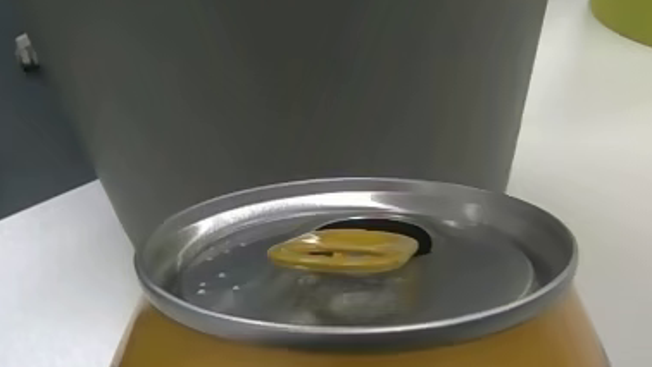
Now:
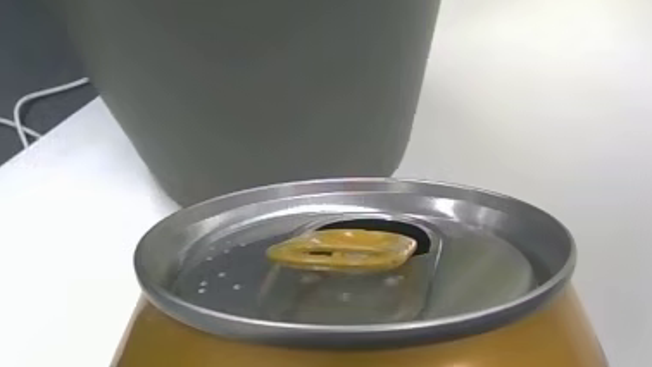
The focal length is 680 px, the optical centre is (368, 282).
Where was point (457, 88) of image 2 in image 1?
[561, 189]
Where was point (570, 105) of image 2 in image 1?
out of view
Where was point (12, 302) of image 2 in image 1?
out of view
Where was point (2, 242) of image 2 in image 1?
out of view
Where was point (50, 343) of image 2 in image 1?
out of view
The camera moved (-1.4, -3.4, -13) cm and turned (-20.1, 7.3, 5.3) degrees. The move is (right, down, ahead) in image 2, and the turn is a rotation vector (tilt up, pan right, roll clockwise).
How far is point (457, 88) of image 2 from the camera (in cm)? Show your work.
Match in image 1: (561, 189)
Lens distortion: small
Without the rotation = (561, 189) rotated by (20.1, -7.3, -5.3) degrees = (465, -87)
Disparity in y = -87 - 88 = -175 px
Pixels from centre = -87 - 282 = -369 px
Depth = (focal length · move down - pixels from centre · move ahead) / disparity = (680 · (-3.4) - (-369) · (-13)) / (-175) = (-2312 - 4797) / (-175) = -7109 / (-175) = 40.6 cm
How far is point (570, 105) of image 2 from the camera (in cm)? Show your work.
Match in image 1: out of view, so can't triangulate
Depth by eye ≈ 40.0 cm
